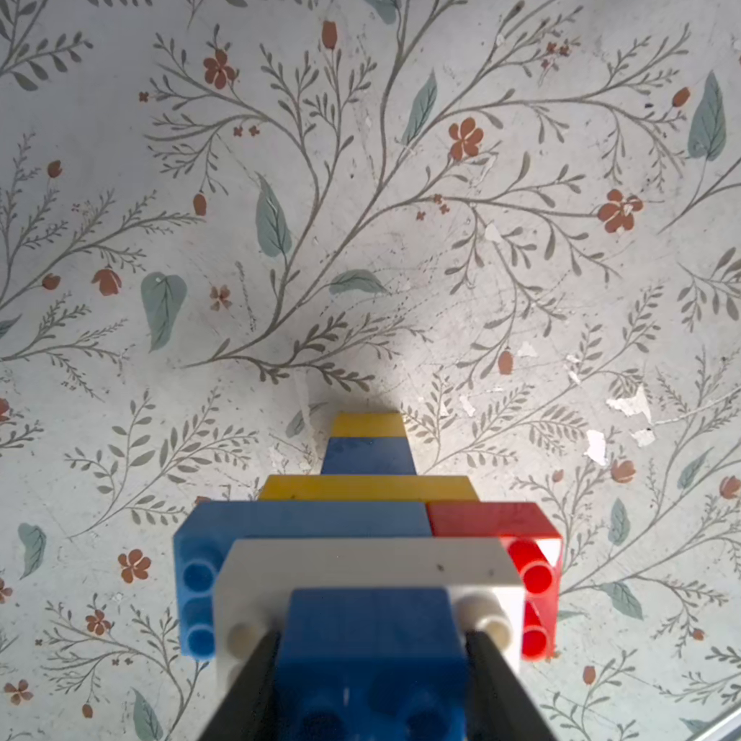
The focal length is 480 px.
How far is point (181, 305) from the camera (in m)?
0.22
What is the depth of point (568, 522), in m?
0.24
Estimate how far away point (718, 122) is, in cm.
21.2
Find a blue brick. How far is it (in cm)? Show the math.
Pixel: (369, 662)
Edge pixels: (278, 701), (464, 701)
Span in pixels = 464 - 278 = 186 px
Real span ≈ 2.9 cm
Depth = focal length · real span / span in pixels = 480 · 2.9 / 186 = 7.5 cm
